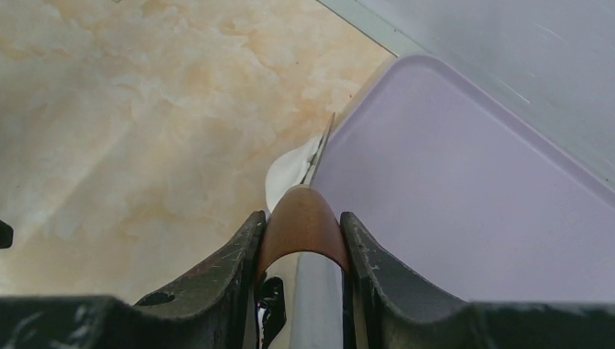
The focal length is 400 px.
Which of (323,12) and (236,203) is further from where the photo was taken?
(323,12)

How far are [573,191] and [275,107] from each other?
24.4cm

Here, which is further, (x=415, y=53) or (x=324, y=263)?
(x=415, y=53)

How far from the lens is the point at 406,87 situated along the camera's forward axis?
1.031 ft

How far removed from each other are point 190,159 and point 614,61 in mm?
296

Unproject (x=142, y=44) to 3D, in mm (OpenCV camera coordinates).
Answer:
(-127, -100, 307)

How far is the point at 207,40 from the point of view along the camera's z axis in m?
0.312

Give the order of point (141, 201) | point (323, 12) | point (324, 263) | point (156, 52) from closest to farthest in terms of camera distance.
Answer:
point (324, 263) < point (141, 201) < point (156, 52) < point (323, 12)

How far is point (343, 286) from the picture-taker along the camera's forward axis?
95 millimetres

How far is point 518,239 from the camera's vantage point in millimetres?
296

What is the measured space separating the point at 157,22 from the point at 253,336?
294 millimetres

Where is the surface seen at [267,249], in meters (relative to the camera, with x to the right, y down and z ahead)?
(-0.011, 0.020, 0.108)

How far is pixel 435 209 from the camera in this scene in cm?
29.5

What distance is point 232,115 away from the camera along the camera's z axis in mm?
301

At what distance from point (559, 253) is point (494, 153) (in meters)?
0.089

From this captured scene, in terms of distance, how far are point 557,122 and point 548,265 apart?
11.8cm

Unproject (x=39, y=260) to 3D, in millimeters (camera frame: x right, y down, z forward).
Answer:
(-178, 57, 268)

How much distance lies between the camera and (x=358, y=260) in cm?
9.8

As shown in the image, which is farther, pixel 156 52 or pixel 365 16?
pixel 365 16

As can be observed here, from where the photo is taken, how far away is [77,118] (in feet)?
0.952

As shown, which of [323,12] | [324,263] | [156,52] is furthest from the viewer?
[323,12]

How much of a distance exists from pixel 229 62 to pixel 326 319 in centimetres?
26.3

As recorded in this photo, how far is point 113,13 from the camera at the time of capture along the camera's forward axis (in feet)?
1.017
